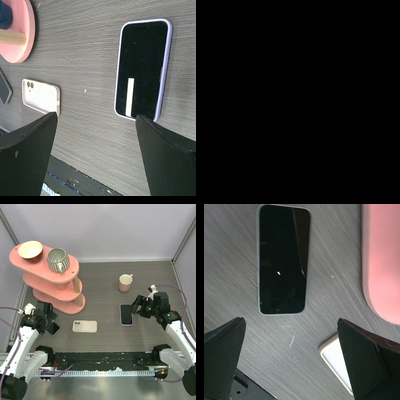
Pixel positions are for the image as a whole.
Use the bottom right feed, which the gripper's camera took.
sideways move needed to align with the blurred pink stand seen at column 392, row 265?
A: left 6 in
B: right 6 in
B: right 6 in
sideways move needed to align with the cream phone case seen at column 335, row 361?
A: right 3 in
B: left 3 in
A: right 3 in
Does the TCP fall short of the cream phone case seen at column 335, row 361 after 2 in along its heading?
A: No
B: Yes
A: No
What is the depth value of the blurred pink stand seen at column 392, row 265?
A: 1 in
B: 2 in
C: 9 in
D: 5 in
C: 9 in
How far do the arm's fingertips sit from the dark phone seen at column 283, row 259?
A: 1 in
B: 2 in
C: 4 in
C: 4 in
